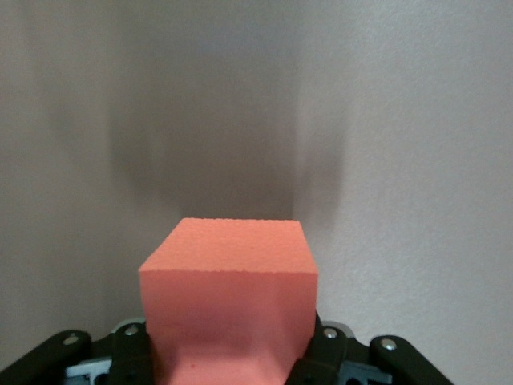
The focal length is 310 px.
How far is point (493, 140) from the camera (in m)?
0.167
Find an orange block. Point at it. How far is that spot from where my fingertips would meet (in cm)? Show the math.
Where the fingertips would meet: pixel (239, 313), depth: about 16.4 cm
Orange block: pixel (228, 285), depth: about 10.5 cm
Ahead = object depth - fingertip depth = 10.5 - 16.4 = -5.9 cm
Right of the fingertips: about 0.0 cm
Down from the fingertips: about -3.2 cm
Total distance = sqrt(ahead^2 + right^2 + down^2) = sqrt((-5.9)^2 + 0.0^2 + (-3.2)^2) = 6.7 cm
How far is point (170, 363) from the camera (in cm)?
11.2
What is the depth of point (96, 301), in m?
0.225
